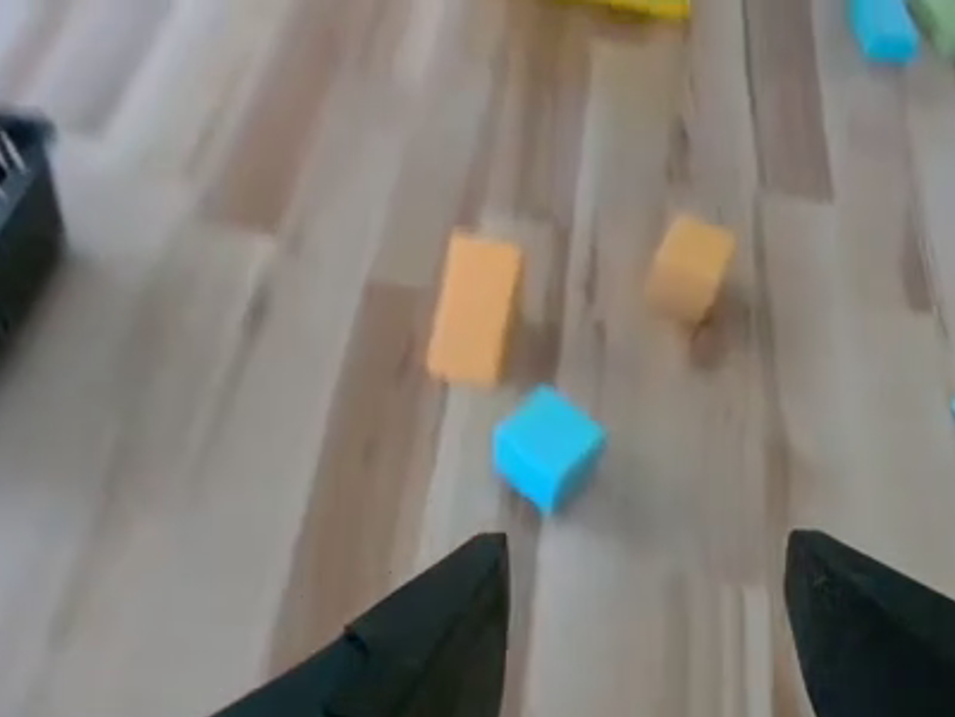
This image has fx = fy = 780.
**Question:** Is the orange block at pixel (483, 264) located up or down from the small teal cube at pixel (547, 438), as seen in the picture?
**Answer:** up

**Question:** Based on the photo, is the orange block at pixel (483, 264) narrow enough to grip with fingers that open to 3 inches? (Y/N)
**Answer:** Y.

